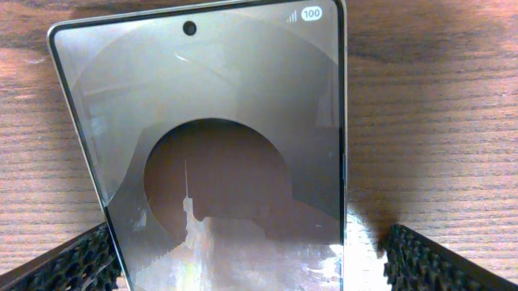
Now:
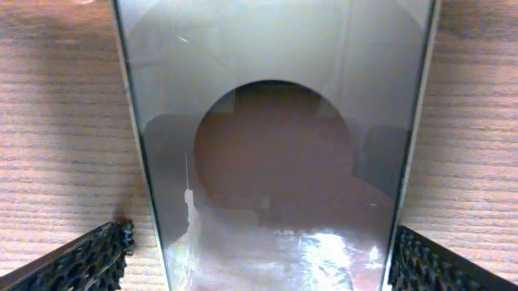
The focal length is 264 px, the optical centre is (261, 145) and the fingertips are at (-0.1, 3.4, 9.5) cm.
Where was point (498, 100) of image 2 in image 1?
[430, 116]
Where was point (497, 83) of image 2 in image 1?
[426, 101]
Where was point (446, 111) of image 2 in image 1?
[382, 130]
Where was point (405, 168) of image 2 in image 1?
[343, 190]
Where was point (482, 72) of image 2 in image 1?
[411, 92]
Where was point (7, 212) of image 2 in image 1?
out of view
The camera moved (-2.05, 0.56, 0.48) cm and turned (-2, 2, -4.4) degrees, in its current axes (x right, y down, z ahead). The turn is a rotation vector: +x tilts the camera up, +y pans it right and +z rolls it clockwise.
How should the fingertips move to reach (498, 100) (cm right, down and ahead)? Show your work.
Match in image 1: (430, 116)
Lens distortion: small
Without the rotation = (430, 116) rotated by (2, -2, 4.4) degrees = (420, 120)
Disparity in x = 420 - 498 = -78 px
Pixels from centre = 420 - 261 = 159 px
Depth = (focal length * move right - pixels from centre * move ahead) / disparity = (264 * (-2.05) - 159 * 0.48) / (-78) = (-541.2 - 76.32) / (-78) = -617.52 / (-78) = 7.9 cm
Right of the camera = (x - centre x) * depth / focal length = (498 - 261) * 7.9 / 264 = 7.1 cm
Down from the camera = (y - centre y) * depth / focal length = (100 - 145) * 7.9 / 264 = -1.3 cm
From the fingertips = (right, down, depth) - fingertips = (7.1, -1.3, 7.9) - (-0.1, 3.4, 9.5) = (7.2, -4.7, -1.6) cm
Between the fingers? no
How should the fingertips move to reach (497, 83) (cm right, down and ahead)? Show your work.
Match in image 1: (426, 101)
Lens distortion: small
Without the rotation = (426, 101) rotated by (2, -2, 4.4) degrees = (417, 105)
Disparity in x = 417 - 497 = -80 px
Pixels from centre = 417 - 261 = 156 px
Depth = (focal length * move right - pixels from centre * move ahead) / disparity = (264 * (-2.05) - 156 * 0.48) / (-80) = (-541.2 - 74.88) / (-80) = -616.08 / (-80) = 7.7 cm
Right of the camera = (x - centre x) * depth / focal length = (497 - 261) * 7.7 / 264 = 6.9 cm
Down from the camera = (y - centre y) * depth / focal length = (83 - 145) * 7.7 / 264 = -1.8 cm
From the fingertips = (right, down, depth) - fingertips = (6.9, -1.8, 7.7) - (-0.1, 3.4, 9.5) = (7.0, -5.2, -1.8) cm
Between the fingers? no
